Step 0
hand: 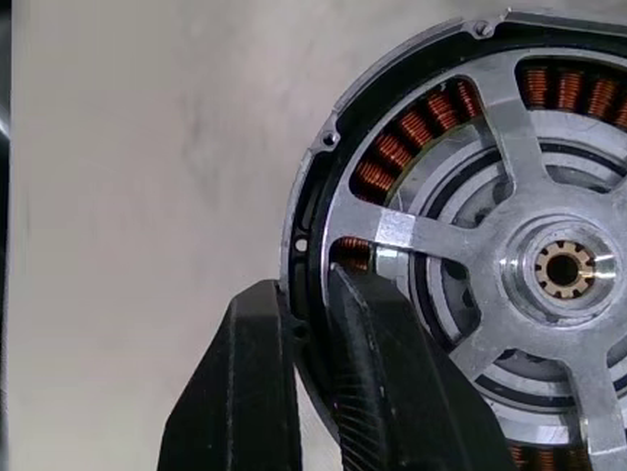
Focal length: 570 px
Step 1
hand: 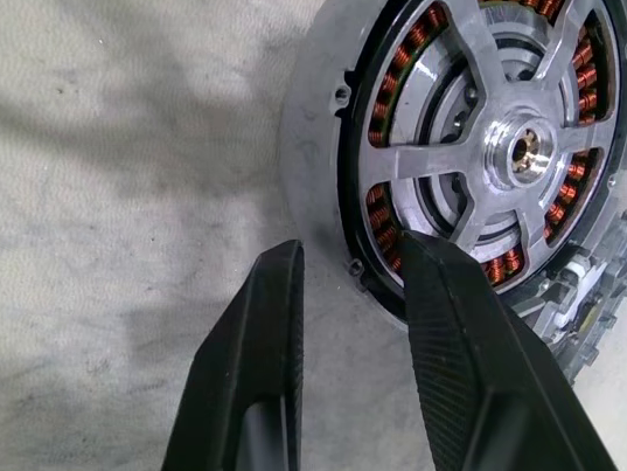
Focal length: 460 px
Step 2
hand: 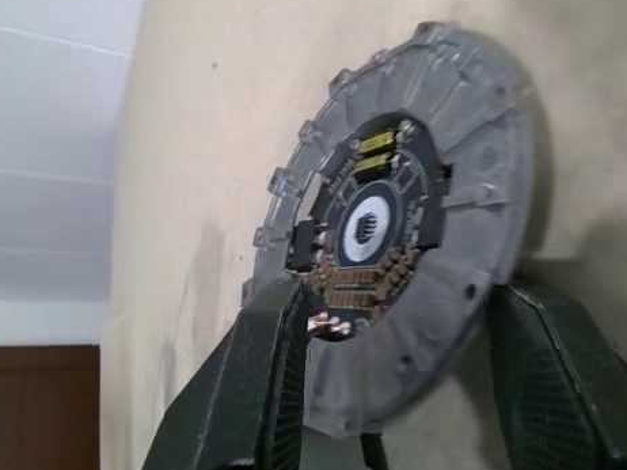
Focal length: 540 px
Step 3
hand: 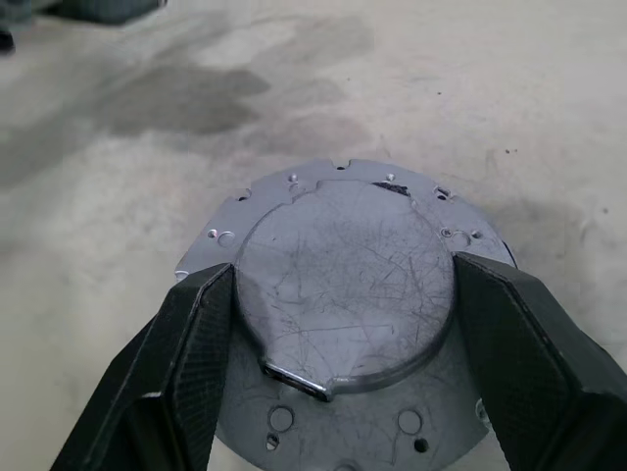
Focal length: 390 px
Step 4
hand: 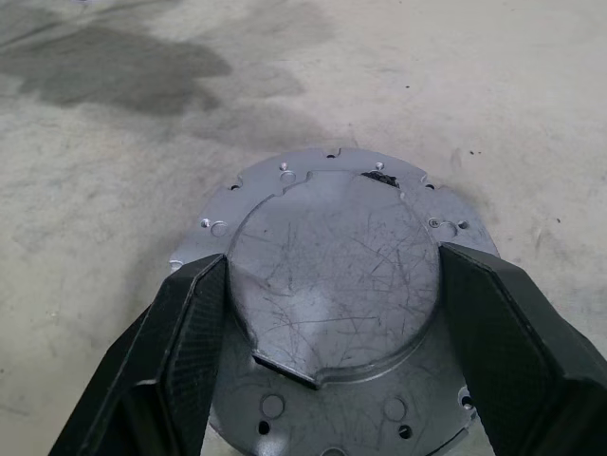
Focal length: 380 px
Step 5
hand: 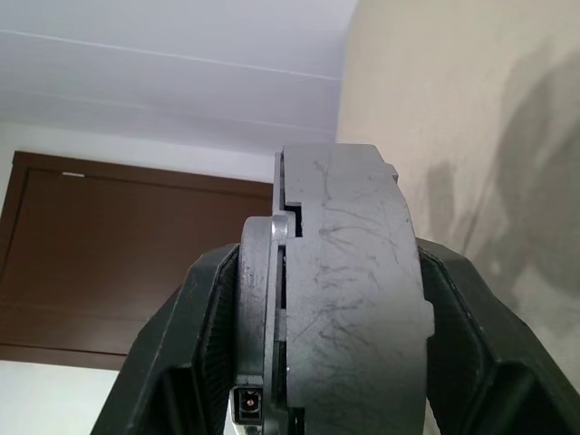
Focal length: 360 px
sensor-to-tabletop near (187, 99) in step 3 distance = 196 millimeters
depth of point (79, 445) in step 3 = 53 millimeters
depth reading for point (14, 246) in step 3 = 155 millimeters
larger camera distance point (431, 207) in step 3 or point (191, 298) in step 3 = point (431, 207) in step 3
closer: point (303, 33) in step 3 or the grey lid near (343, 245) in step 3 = the grey lid near (343, 245) in step 3
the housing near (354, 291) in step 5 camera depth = 69 millimeters
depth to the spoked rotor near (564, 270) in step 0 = 90 millimeters
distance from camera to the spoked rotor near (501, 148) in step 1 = 109 millimeters
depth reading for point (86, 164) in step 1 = 93 millimeters
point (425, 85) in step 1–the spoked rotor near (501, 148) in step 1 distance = 25 millimeters
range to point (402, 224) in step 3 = 105 millimeters
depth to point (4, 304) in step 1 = 92 millimeters
